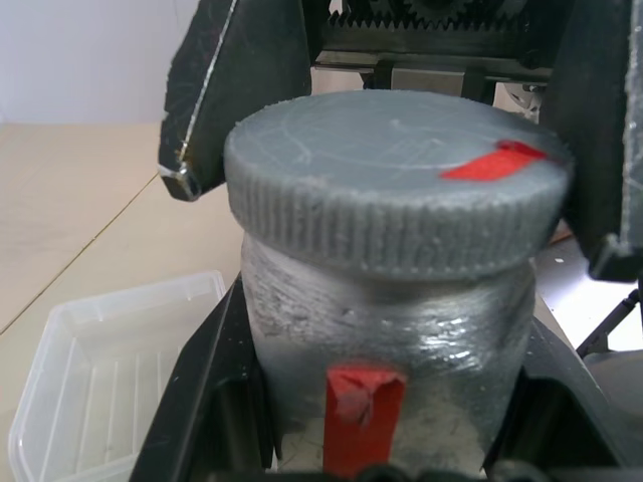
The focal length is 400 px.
(1) If you stretched a string from point (413, 20) straight to point (278, 251), how long would it be? In cm, please.
Solution: 6.7
(2) Depth estimate for point (285, 434), please. In cm, please.
Solution: 6.6
(3) From point (450, 41), how far is point (505, 16)? In cm, please.
Solution: 1.2
(4) dist point (285, 434) to point (150, 389)? In cm, please.
Solution: 21.7
